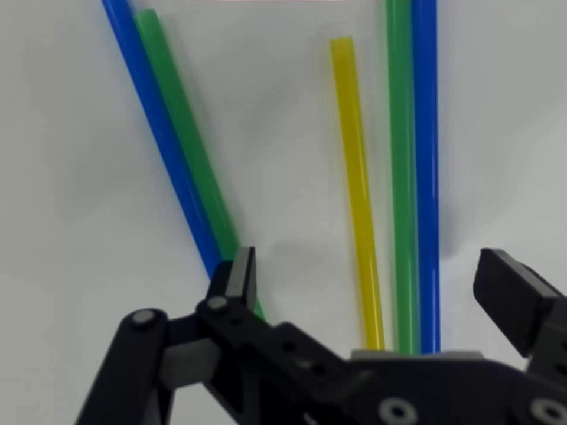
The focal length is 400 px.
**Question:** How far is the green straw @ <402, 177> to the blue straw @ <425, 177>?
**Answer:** 0.9 cm

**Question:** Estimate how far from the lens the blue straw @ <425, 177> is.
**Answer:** 15.5 cm

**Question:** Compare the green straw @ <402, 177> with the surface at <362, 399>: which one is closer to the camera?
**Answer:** the surface at <362, 399>

